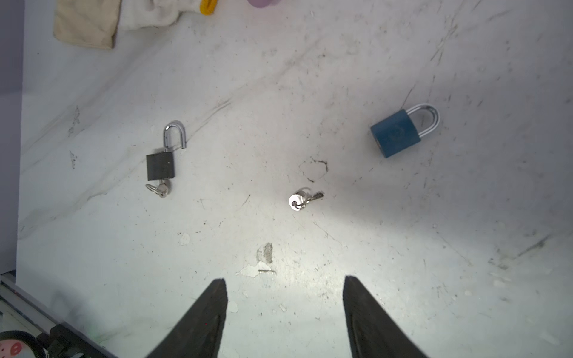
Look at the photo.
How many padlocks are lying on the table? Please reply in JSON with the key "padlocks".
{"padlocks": 2}
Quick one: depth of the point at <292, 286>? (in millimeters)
Approx. 181 mm.
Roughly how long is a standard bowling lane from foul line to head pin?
About 18 metres (60 feet).
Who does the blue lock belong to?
Can't tell from the photo.
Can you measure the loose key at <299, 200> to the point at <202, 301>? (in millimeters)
Approx. 113 mm.
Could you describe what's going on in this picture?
A black two-fingered gripper hovers over a pale, marble-patterned surface with scuffs and dark streaks. A few pieces of metal hardware, including locks, are spread out on it, and some fabric items are partly visible along the top edge.
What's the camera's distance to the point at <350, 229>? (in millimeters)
Approx. 163 mm.
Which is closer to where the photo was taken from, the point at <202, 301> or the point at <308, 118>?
The point at <202, 301>.
